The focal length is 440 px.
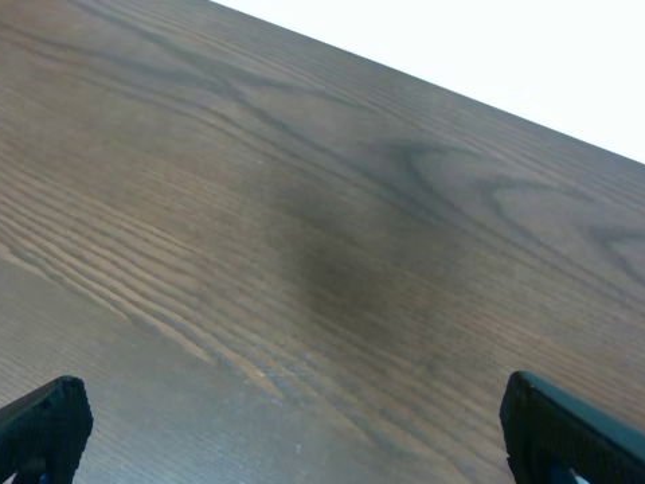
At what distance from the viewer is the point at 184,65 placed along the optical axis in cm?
44.8

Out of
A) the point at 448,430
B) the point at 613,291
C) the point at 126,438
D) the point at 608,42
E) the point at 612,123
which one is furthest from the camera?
the point at 612,123

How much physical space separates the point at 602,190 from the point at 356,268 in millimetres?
256

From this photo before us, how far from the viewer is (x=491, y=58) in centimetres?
41.6

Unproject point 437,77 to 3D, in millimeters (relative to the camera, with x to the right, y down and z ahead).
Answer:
(117, -170, 461)

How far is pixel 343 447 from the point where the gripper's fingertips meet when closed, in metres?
0.258

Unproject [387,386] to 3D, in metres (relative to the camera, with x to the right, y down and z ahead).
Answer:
(0.050, 0.112, 0.344)

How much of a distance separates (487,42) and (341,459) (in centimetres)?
37.4

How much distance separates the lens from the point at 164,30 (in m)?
0.465

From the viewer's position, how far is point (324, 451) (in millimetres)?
321

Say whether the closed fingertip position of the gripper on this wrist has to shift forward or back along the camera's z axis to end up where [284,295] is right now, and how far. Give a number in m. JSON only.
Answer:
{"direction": "forward", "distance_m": 0.269}

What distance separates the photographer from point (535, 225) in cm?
41.6

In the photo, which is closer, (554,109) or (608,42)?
(608,42)

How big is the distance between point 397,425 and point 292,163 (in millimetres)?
243

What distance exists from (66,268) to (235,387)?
17.6 cm

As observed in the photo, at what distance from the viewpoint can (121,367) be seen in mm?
326

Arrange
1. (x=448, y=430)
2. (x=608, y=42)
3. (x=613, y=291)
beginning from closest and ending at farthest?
(x=448, y=430)
(x=608, y=42)
(x=613, y=291)

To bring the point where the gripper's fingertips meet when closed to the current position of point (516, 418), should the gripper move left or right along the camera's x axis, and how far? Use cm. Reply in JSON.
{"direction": "right", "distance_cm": 4.9}

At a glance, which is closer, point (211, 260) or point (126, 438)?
point (126, 438)

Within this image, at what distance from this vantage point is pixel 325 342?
0.352 meters

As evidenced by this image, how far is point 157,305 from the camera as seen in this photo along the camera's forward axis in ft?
1.141

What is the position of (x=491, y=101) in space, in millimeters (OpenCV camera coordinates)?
(171, -144, 460)

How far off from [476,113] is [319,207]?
198 millimetres

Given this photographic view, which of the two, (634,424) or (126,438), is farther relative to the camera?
(634,424)

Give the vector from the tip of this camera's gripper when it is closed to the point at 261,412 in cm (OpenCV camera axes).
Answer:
(-3.8, 9.5, 23.2)

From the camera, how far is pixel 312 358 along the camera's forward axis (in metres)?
0.346

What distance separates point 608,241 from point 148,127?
1.454 feet
